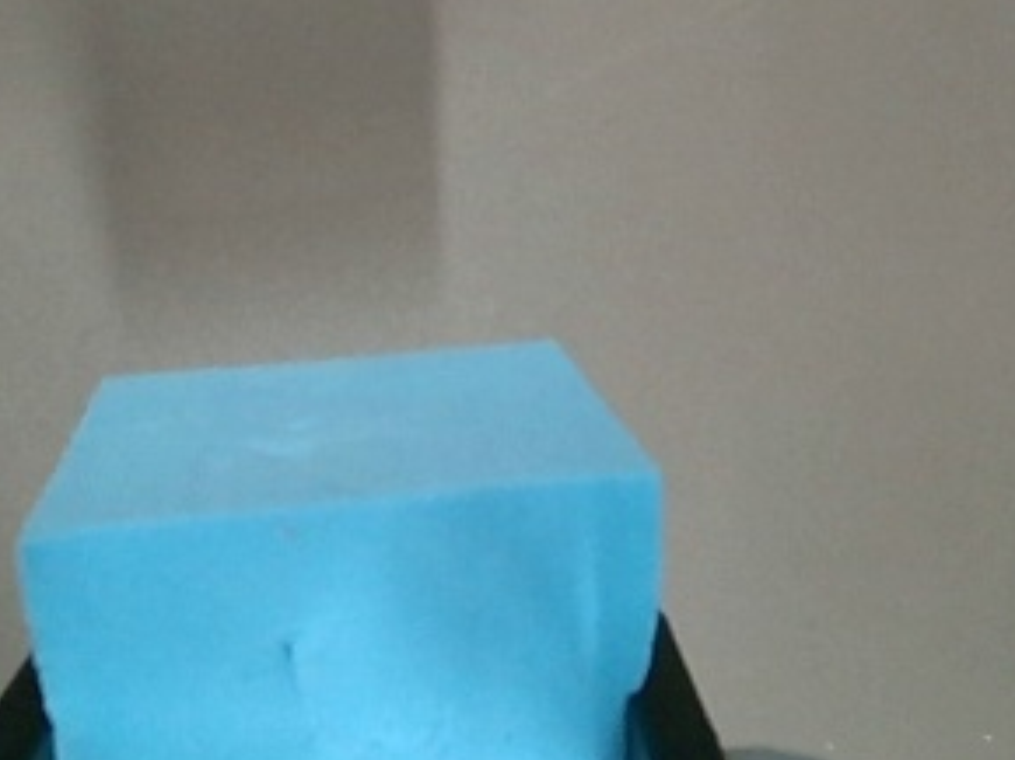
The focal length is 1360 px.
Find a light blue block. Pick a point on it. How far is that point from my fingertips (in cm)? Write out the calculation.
Where the fingertips would meet: at (363, 720), depth ≈ 16.4 cm
Light blue block: at (341, 597), depth ≈ 12.9 cm
Forward = object depth - fingertip depth = 12.9 - 16.4 = -3.5 cm
Right of the fingertips ≈ 0.0 cm
Down from the fingertips ≈ -2.5 cm
Straight-line distance = √(forward² + right² + down²) = √((-3.5)² + 0.0² + (-2.5)²) = 4.3 cm
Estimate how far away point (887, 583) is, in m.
0.308
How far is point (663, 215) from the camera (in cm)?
27.8
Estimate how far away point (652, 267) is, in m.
0.280
